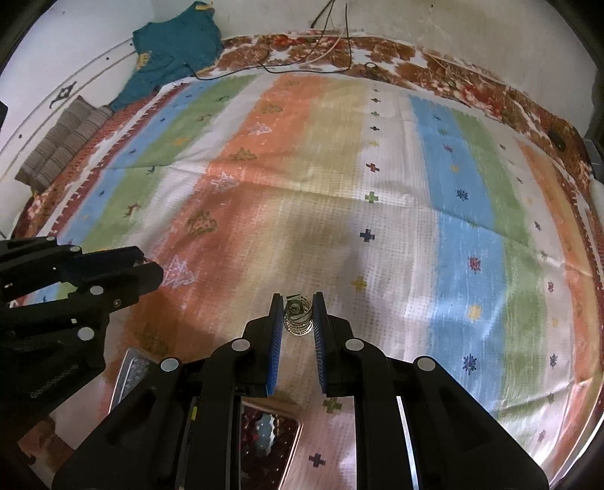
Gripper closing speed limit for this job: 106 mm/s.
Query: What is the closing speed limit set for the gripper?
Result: The closing speed limit is 106 mm/s.
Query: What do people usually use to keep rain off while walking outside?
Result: An umbrella or a raincoat
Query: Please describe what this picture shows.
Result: Black gripper jaws hold a small shiny metallic object above a colourful striped cloth, with open containers below, a teal cloth and a brown ribbed item at the far left, and dark cables at the back.
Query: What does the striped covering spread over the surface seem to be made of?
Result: It seems to be made of woven fabric.
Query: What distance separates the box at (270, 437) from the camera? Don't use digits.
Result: fourteen centimetres
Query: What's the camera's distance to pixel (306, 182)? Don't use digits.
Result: twenty-eight centimetres
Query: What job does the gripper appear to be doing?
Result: It appears to be picking up or moving a small shiny item, perhaps to or from one of the containers.
